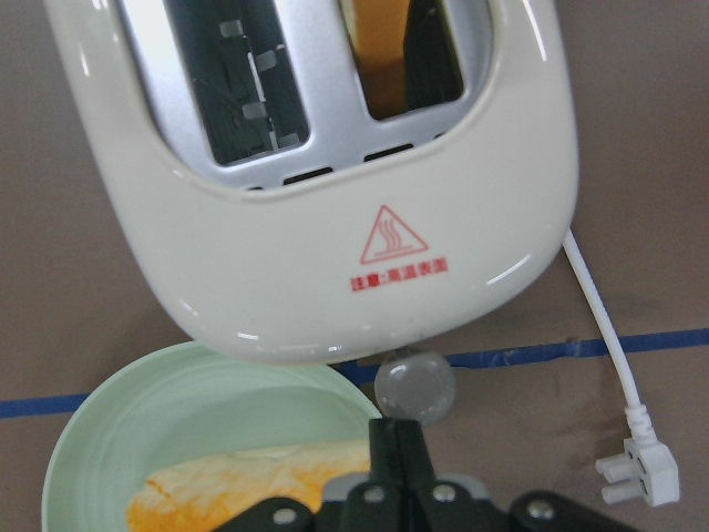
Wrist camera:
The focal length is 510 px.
What's the distance from my viewpoint to pixel (690, 22) (inches)? Return JSON.
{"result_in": 11.2}
Pixel (649, 32) closer than pixel (215, 79)? Return JSON.
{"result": false}
What distance separates pixel (129, 287) from the camera (inches)? Return JSON.
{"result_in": 11.3}
